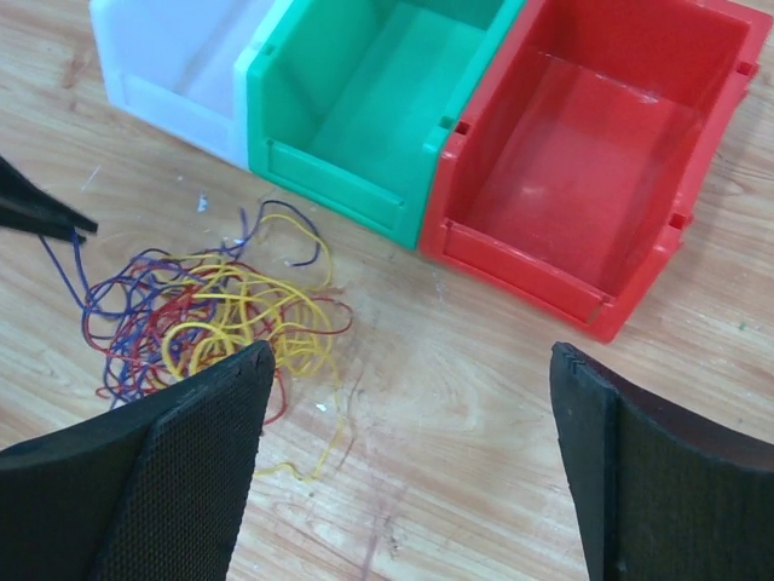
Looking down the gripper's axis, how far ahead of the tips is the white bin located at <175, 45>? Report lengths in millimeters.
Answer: 288 mm
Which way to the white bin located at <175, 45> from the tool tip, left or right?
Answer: left
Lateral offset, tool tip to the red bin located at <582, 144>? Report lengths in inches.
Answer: 4.0 in to the right
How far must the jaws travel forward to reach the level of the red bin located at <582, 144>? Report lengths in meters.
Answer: 0.206 m
